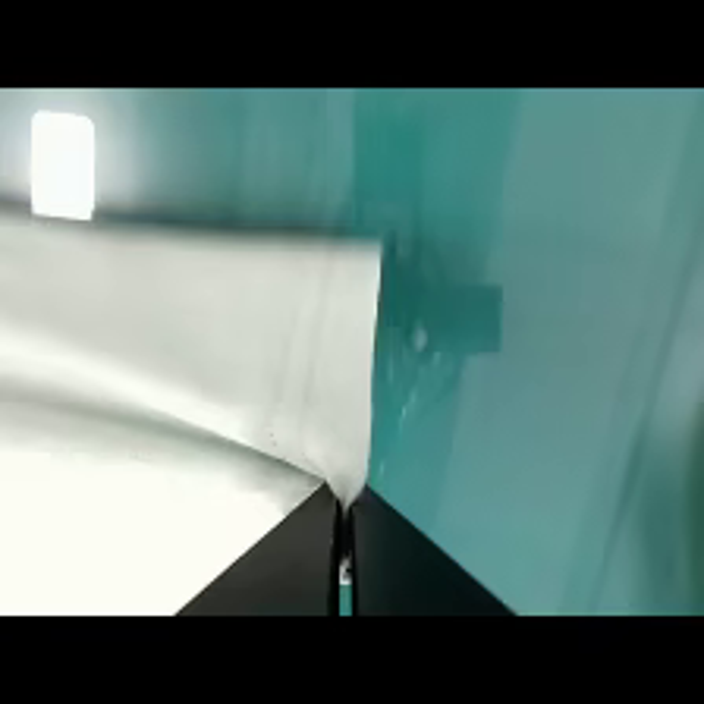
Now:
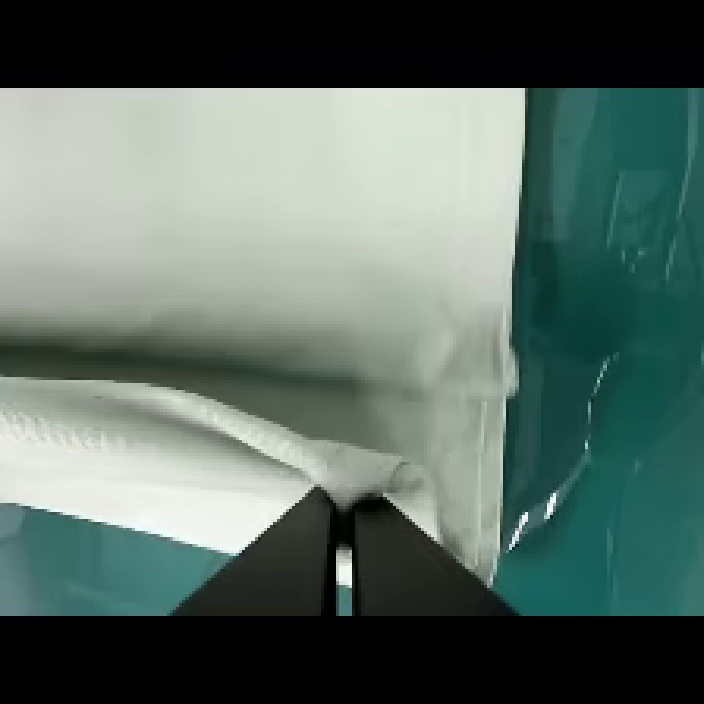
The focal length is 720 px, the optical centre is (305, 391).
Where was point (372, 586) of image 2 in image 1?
on the gripper
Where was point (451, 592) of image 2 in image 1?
on the gripper
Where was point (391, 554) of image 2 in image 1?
on the gripper
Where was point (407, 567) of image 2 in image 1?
on the gripper
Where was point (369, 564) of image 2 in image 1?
on the gripper
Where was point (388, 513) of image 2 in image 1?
on the gripper
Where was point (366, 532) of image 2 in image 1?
on the gripper
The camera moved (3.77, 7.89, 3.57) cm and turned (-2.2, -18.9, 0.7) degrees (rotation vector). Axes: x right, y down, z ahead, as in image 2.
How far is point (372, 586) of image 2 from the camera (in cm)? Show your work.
Same point in image 1: it moves with the camera, so can't triangulate
Depth ~ 12.1 cm
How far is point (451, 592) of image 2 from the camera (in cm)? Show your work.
Same point in image 1: it moves with the camera, so can't triangulate
Depth ~ 10.9 cm
